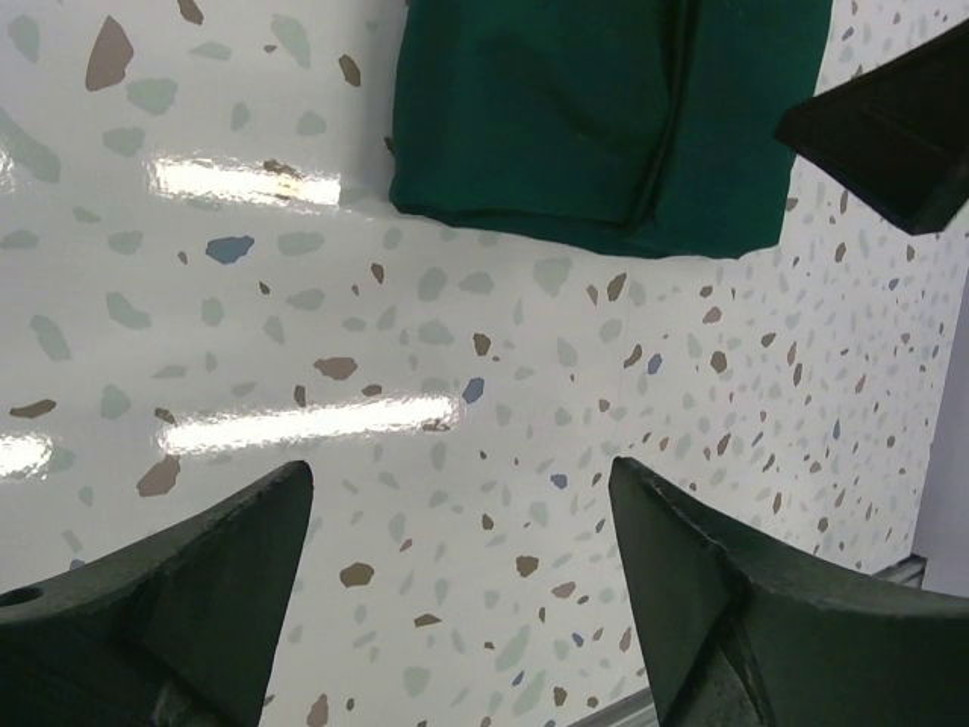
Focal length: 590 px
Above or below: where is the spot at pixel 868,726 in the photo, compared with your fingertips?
below
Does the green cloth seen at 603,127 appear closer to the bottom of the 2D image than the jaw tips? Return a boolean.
false
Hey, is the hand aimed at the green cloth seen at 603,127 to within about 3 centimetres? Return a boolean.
false
